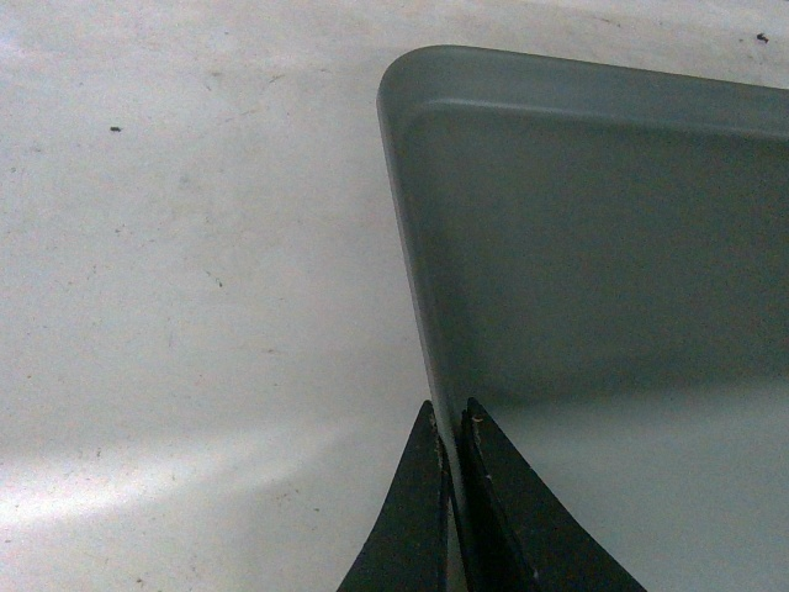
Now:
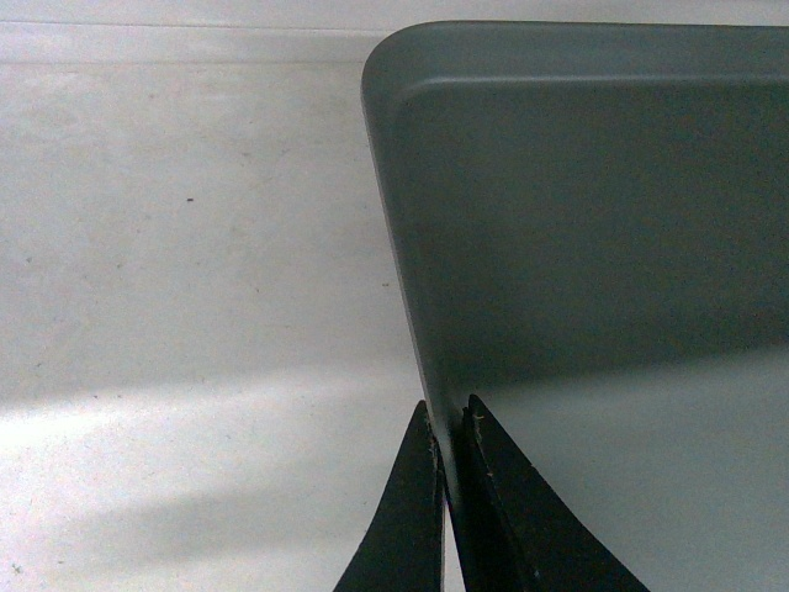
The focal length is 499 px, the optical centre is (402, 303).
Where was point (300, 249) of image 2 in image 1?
[296, 220]
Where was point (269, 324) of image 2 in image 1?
[238, 345]
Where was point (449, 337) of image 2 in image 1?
moved
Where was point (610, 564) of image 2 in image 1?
on the gripper
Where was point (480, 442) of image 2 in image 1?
on the gripper
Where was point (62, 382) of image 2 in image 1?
out of view
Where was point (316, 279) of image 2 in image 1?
[323, 269]
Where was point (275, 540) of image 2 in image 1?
out of view
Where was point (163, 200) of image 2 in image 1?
[69, 126]
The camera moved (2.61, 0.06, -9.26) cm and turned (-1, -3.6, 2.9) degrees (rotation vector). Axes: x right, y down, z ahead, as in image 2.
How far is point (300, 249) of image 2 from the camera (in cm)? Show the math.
Match in image 1: (296, 220)
Lens distortion: small
Corrected for the turn = (296, 220) rotated by (1, 3.6, -2.9) degrees = (324, 217)
Disparity in y = 217 - 249 = -32 px
Pixels from centre = 217 - 303 = -86 px
Depth = (focal length * move down - pixels from centre * move ahead) / disparity = (499 * 0.06 - (-86) * (-9.26)) / (-32) = (29.94 - 796.36) / (-32) = -766.42 / (-32) = 24.0 cm
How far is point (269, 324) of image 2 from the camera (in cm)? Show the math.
Match in image 1: (238, 345)
Lens distortion: small
Corrected for the turn = (238, 345) rotated by (1, 3.6, -2.9) degrees = (274, 343)
Disparity in y = 343 - 324 = 19 px
Pixels from centre = 343 - 303 = 40 px
Depth = (focal length * move down - pixels from centre * move ahead) / disparity = (499 * 0.06 - 40 * (-9.26)) / 19 = (29.94 - (-370.4)) / 19 = 400.34 / 19 = 21.1 cm
